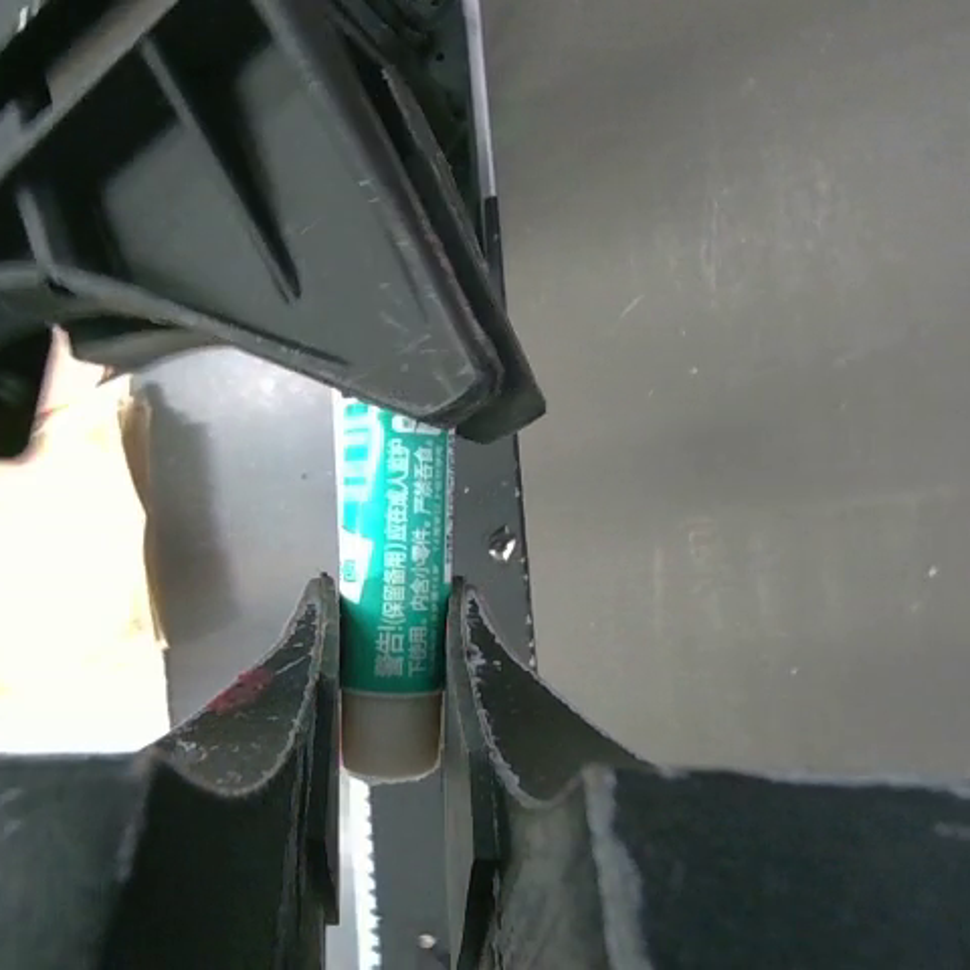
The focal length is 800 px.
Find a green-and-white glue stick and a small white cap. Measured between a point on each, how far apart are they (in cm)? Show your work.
Green-and-white glue stick: at (391, 459), depth: about 13.1 cm
Small white cap: at (391, 736), depth: about 8.5 cm
Gap across the image: about 3.1 cm
Depth gap = 13.1 - 8.5 = 4.6 cm
Total distance = sqrt(gap across the image^2 + depth gap^2) = sqrt(3.1^2 + 4.6^2) = 5.5 cm
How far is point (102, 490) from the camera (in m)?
0.59
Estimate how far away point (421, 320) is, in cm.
11.5
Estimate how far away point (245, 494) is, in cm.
56.0
